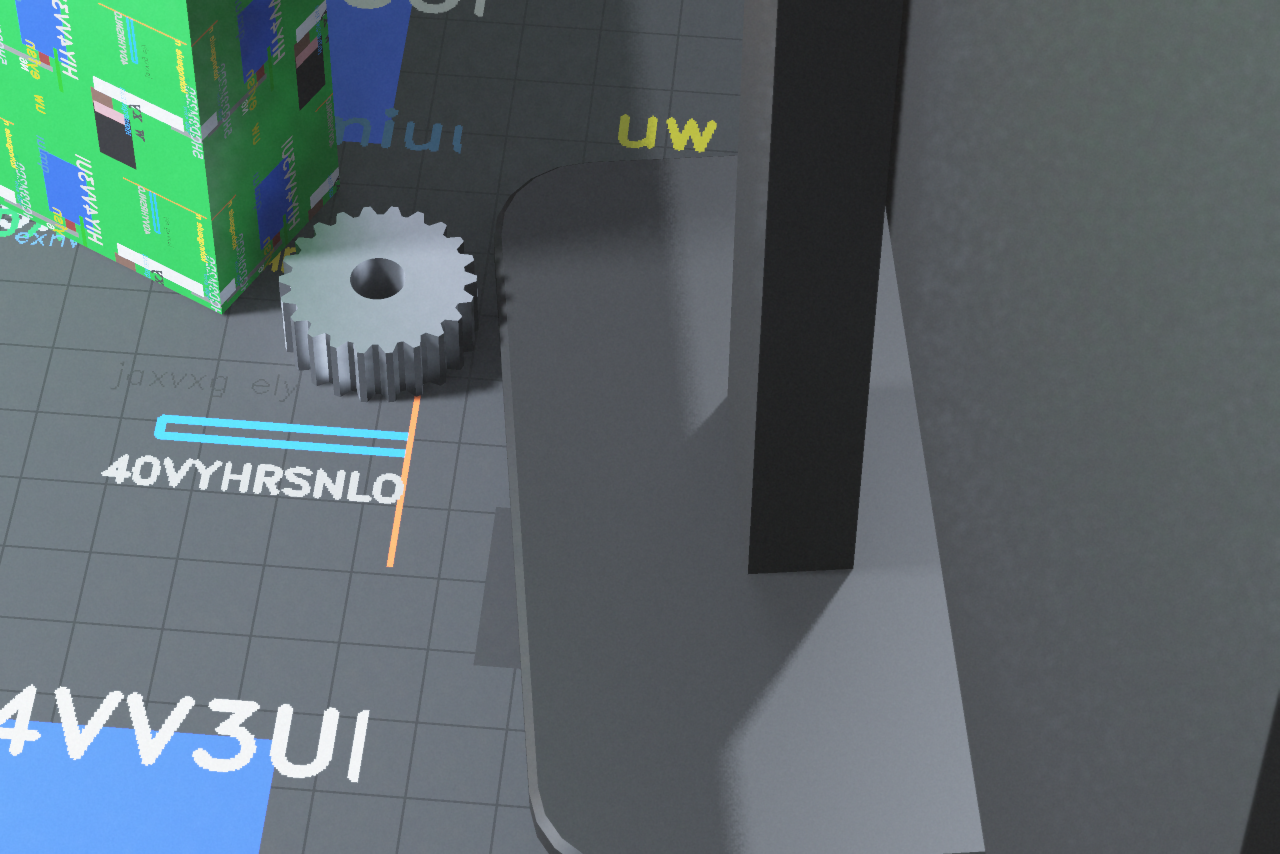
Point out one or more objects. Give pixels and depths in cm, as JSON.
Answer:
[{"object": "gear", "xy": [379, 304], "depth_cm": 92.5}]

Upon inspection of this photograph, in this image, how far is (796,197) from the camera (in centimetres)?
78.5

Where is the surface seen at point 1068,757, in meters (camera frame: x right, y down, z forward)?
(0.068, 0.053, 0.597)

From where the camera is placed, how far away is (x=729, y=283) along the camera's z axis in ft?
3.091

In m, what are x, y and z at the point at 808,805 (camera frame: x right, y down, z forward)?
(0.038, 0.085, 0.843)

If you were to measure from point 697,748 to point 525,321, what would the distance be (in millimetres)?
135

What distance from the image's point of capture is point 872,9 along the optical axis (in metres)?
0.744

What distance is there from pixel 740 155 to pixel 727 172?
12.1cm

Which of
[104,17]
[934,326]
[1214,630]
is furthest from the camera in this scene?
[104,17]

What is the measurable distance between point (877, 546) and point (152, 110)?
202 millimetres

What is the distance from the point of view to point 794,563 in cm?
88.2

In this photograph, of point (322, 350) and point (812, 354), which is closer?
point (812, 354)

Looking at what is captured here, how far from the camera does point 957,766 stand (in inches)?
33.45

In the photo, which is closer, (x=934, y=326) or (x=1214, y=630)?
(x=1214, y=630)

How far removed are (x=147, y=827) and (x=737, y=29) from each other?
29.2 centimetres

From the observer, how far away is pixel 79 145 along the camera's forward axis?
0.929 meters

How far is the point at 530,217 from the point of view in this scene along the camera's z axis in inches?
37.63

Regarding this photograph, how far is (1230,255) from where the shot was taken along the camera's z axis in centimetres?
45.8
